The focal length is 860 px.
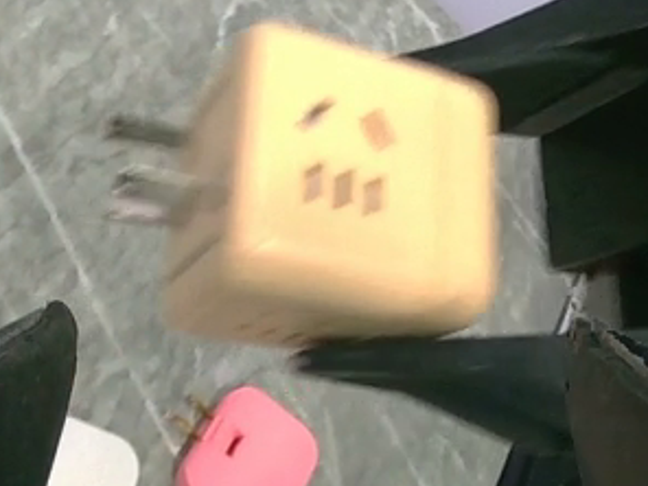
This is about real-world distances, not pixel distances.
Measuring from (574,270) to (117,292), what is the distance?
25.9 centimetres

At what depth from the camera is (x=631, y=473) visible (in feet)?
0.367

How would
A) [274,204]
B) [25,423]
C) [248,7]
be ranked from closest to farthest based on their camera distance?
[25,423] < [274,204] < [248,7]

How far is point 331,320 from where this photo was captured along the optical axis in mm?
174

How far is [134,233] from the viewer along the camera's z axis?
1.470ft

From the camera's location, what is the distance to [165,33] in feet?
1.723

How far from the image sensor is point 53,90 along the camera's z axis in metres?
0.459

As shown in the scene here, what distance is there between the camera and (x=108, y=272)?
42.9 centimetres

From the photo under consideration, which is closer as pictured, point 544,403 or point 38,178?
point 544,403

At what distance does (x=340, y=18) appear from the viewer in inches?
25.08

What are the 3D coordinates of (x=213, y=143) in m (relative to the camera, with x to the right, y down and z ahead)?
(-0.022, -0.020, 0.171)

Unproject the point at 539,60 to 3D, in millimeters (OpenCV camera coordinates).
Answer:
(48, -41, 190)

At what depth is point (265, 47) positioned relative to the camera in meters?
0.168

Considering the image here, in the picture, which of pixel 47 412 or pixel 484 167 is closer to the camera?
pixel 47 412

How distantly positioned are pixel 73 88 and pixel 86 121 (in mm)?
21

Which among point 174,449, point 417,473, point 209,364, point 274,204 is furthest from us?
point 417,473

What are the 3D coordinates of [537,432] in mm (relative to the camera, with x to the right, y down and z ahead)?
(52, 46, 209)

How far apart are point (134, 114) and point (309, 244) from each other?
1.143ft

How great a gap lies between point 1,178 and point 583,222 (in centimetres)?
29.7

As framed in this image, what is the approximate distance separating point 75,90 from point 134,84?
38 mm

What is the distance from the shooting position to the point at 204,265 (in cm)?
16.4

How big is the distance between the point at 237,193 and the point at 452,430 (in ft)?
1.273

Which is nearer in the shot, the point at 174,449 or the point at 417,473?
the point at 174,449
